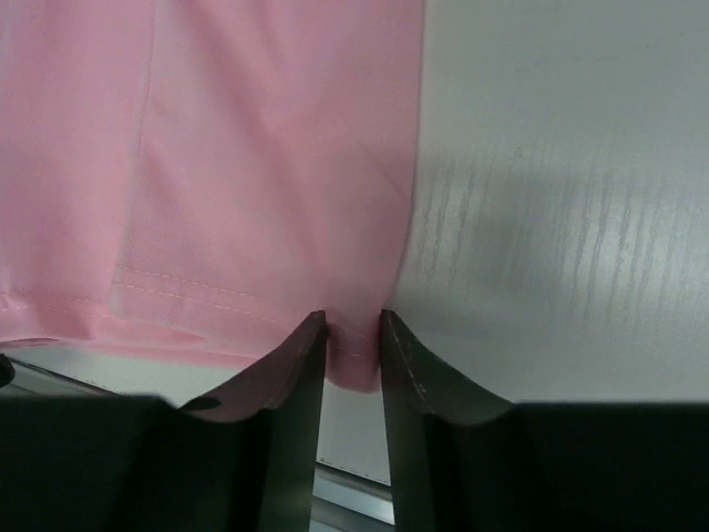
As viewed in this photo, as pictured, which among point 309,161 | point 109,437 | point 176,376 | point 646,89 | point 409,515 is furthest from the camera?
point 176,376

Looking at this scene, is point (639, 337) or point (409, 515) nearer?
point (409, 515)

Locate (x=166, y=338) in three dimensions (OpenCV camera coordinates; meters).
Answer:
(-0.079, 0.028, 0.180)

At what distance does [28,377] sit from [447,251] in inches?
8.57

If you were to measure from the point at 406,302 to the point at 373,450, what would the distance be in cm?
5.7

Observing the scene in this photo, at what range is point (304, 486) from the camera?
9.5cm

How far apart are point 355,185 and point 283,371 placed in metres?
0.079

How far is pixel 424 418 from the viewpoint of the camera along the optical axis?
62 millimetres

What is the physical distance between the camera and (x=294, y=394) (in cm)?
8.1

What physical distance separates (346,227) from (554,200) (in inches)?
2.67

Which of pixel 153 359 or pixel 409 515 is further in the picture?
pixel 153 359

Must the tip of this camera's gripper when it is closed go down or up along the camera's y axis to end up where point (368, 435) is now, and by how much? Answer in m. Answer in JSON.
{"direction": "down", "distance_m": 0.042}

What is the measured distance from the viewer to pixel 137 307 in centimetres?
17.9

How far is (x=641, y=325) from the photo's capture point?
5.02 inches

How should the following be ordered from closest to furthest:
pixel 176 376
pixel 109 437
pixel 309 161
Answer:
pixel 109 437, pixel 309 161, pixel 176 376

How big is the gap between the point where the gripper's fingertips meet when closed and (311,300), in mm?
18

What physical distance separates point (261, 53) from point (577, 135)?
0.112 m

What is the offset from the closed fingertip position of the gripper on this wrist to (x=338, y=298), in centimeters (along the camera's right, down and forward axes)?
(-0.5, -0.8, 0.5)

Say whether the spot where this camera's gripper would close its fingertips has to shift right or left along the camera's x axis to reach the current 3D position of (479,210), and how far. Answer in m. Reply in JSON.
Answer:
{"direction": "right", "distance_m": 0.042}

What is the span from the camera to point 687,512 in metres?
0.028

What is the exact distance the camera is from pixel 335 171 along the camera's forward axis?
15.2cm

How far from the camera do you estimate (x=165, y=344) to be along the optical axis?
0.595 ft

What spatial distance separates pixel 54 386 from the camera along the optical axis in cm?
21.1

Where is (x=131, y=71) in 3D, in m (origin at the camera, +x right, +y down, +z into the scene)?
(-0.093, -0.083, 0.178)

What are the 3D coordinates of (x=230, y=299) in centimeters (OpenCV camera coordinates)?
(-4.9, 1.1, 16.8)

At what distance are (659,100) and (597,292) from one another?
0.189 feet

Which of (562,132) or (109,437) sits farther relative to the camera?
(562,132)
